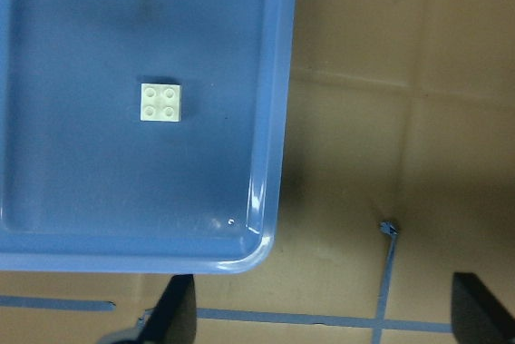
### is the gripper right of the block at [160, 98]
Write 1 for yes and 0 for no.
1

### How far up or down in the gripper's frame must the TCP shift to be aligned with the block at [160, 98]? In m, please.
up by 0.058 m

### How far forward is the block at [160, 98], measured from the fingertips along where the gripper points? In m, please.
0.233 m

